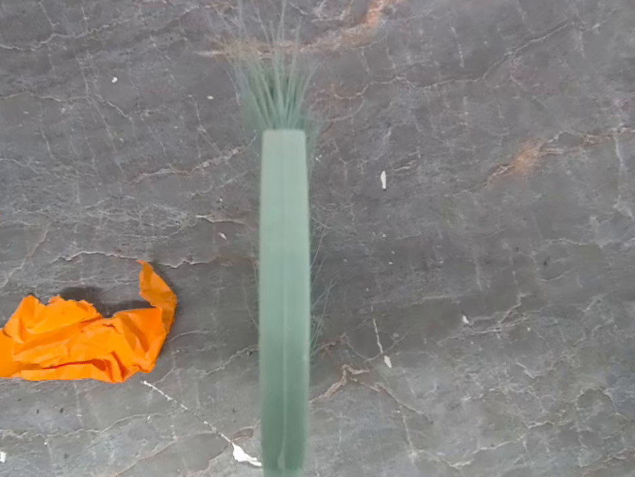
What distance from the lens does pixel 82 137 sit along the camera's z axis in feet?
0.696

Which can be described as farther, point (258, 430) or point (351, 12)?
point (351, 12)

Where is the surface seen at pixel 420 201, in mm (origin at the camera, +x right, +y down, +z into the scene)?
(54, -16, 249)

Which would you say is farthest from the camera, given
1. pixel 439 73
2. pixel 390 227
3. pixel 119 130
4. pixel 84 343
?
pixel 439 73

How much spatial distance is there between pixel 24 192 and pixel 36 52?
6.4cm

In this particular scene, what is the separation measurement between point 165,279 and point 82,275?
0.125ft

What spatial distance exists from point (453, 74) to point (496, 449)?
19.2 cm

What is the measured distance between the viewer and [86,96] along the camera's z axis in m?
0.217

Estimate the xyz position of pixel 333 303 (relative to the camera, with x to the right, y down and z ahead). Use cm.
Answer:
(0.7, 3.2, 22.7)

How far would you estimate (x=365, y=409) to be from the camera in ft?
0.722

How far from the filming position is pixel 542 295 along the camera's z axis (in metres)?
0.256

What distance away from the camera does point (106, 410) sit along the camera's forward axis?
0.191 m

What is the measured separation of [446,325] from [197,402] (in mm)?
134

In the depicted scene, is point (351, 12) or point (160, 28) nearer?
point (160, 28)

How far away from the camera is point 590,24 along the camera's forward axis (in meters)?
0.297

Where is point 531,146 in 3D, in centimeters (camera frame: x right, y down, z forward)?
(11.9, -4.6, 27.2)

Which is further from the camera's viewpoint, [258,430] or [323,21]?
[323,21]

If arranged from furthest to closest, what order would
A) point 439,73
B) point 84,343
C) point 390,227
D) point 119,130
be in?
point 439,73 > point 390,227 > point 119,130 > point 84,343

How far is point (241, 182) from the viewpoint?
0.227 metres

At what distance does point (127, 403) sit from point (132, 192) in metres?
0.094

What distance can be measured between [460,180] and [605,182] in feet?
0.297

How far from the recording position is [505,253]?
0.255m

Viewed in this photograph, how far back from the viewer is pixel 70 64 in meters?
0.218
